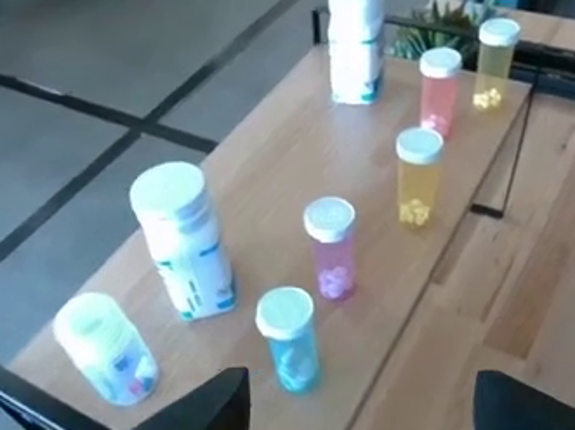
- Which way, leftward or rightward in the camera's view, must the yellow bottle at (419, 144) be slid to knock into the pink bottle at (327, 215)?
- leftward
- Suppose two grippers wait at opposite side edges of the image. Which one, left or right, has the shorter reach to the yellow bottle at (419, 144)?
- right
